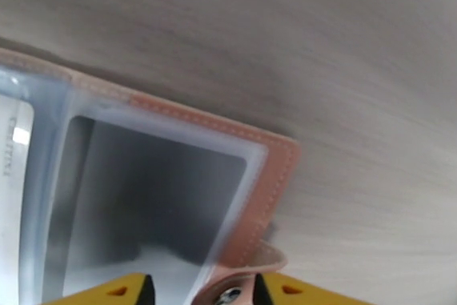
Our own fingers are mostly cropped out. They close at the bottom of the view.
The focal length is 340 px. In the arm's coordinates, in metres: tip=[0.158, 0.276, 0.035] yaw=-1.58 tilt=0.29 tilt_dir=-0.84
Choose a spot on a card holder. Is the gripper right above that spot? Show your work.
Card holder: pixel (148, 184)
Spot straight below the gripper: (203, 247)
Offset right in the image ≈ -0.016 m
Offset up in the image ≈ 0.027 m
Image right, in the arm's axes = (cos(yaw), sin(yaw)) = (cos(-1.58), sin(-1.58)) = (-0.009, -1.000)
Image up, in the arm's axes = (-sin(yaw), cos(yaw)) = (1.000, -0.009)
Move = offset right × image right + offset up × image up = -0.016 × (-0.009, -1.000) + 0.027 × (1.000, -0.009) = (0.027, 0.016) m
Target = tip + move = (0.158, 0.276) + (0.027, 0.016) = (0.185, 0.292) m
Length of the move = √(0.027² + 0.016²) = 0.031 m
Lined up (within 0.02 m)? 0.031 ≥ 0.02, so no
